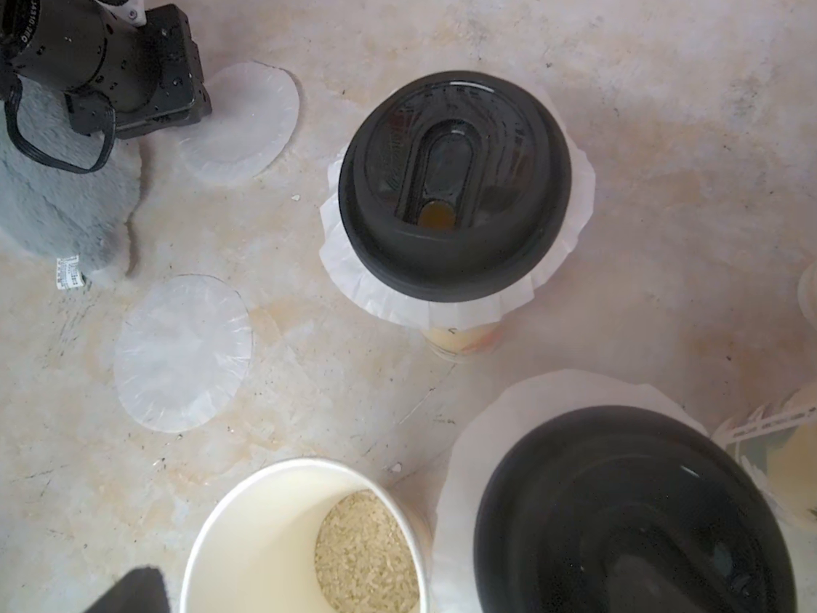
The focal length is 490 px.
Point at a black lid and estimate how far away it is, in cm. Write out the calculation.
Pixel: (456, 164)
Opposite edges: (354, 136), (554, 237)
Apparent size = √((554 - 354)² + (237 - 136)²) = 224 px
Actual size ≈ 8.3 cm
Distance = focal length · actual size / apparent size = 490 · 8.3 / 224 = 18.2 cm
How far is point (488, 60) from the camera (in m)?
0.416
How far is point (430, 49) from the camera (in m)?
0.430
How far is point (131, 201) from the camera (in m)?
0.420
